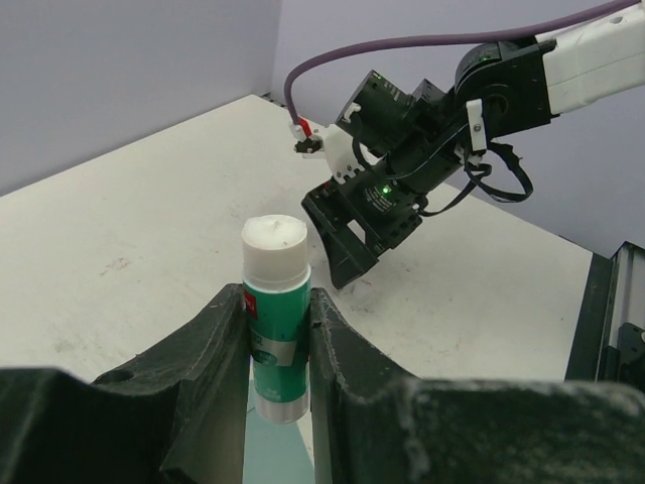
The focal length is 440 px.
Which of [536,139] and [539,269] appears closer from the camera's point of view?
[539,269]

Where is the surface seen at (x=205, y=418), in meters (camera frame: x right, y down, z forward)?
(-0.022, 0.033, 0.078)

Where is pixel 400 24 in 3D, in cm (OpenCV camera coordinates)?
(13.5, -37.7, 77.0)

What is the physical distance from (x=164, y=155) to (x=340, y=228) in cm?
38.5

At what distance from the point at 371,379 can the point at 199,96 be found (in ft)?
2.66

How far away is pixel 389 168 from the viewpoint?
40.9 cm

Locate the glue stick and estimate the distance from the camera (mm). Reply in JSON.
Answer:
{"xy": [276, 324], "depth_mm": 121}

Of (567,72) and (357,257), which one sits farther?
(357,257)

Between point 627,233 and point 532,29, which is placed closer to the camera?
point 532,29

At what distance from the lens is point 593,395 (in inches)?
1.34

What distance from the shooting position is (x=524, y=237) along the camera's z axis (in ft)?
2.35

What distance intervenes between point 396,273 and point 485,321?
124 mm

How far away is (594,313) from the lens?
0.62 m

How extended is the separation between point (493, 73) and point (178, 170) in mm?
488

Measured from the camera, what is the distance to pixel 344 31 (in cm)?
82.7

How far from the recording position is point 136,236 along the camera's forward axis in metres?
0.55

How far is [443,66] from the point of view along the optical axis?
0.76 metres

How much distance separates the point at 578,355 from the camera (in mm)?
552
